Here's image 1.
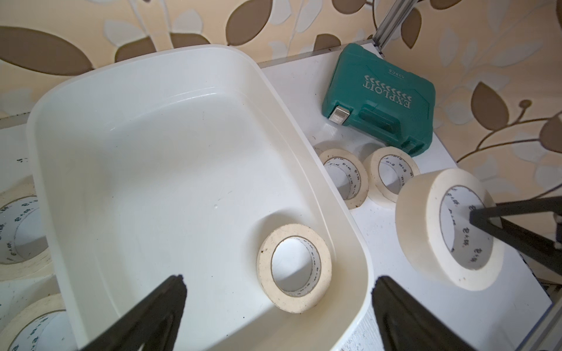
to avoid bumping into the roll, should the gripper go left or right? Left
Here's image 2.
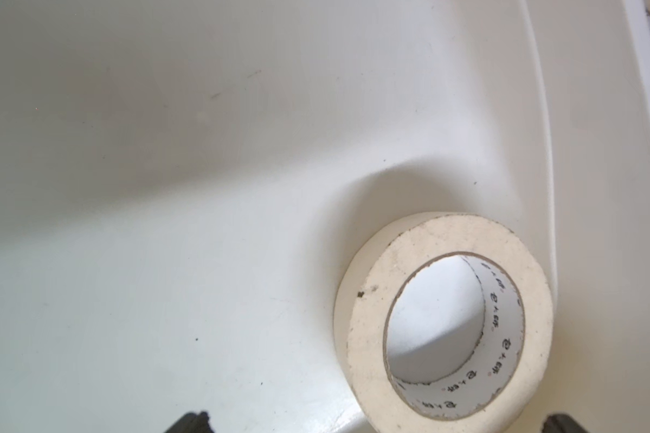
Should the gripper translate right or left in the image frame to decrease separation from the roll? Right
